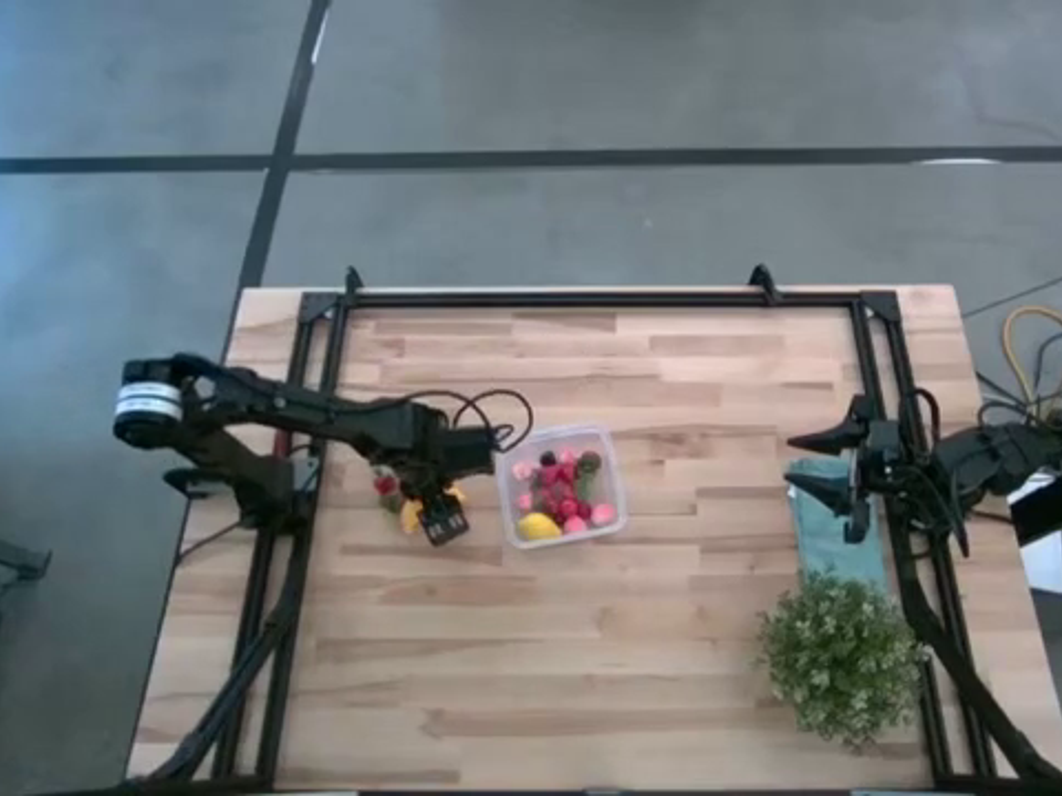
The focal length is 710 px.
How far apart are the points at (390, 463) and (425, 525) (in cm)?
16.3
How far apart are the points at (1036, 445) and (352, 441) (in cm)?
79.6
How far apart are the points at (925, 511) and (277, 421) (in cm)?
79.6
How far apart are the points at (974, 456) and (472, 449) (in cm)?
56.6
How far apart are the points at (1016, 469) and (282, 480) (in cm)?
89.3
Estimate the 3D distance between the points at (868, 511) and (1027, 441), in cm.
21.9
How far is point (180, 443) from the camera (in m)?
0.696
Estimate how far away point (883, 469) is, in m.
0.779
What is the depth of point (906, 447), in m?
0.837
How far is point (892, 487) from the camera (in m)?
0.831
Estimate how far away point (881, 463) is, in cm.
78.7
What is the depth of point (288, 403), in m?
0.729
